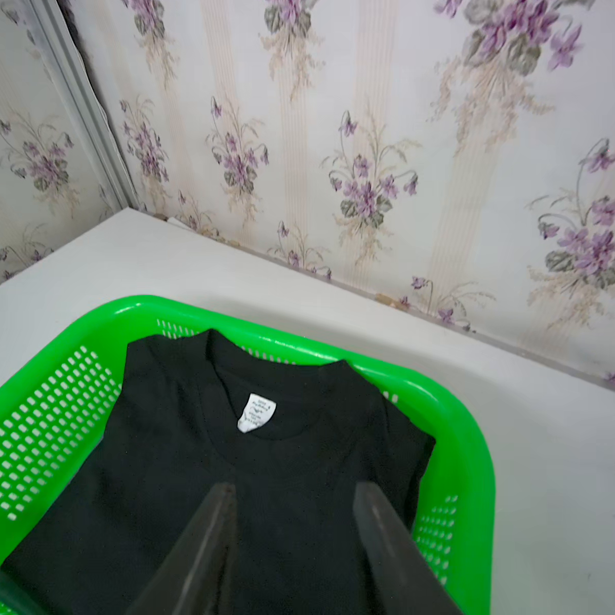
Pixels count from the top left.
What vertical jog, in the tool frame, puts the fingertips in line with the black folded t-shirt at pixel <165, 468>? 15.2 cm down.
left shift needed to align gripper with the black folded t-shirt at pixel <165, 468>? Yes.
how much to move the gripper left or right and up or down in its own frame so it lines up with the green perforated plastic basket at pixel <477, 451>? 12.2 cm to the right, 9.2 cm down.
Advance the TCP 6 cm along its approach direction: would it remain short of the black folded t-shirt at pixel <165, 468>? Yes.
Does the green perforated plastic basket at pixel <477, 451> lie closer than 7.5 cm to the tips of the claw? No.
